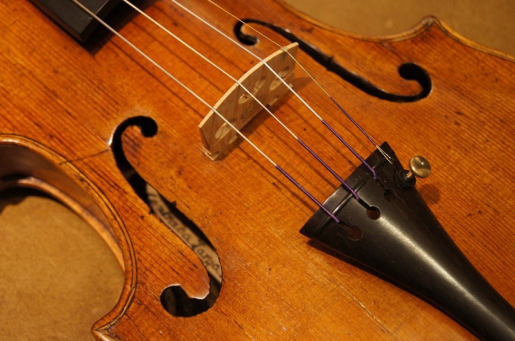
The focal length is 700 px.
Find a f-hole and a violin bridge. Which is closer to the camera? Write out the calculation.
F-hole: pixel (170, 219), depth: about 25.3 cm
Violin bridge: pixel (244, 101), depth: about 21.1 cm
Depths: 21.1 < 25.3
Closer to the camera: violin bridge
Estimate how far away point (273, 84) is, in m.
0.22
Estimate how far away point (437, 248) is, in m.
0.19
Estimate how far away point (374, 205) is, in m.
0.20
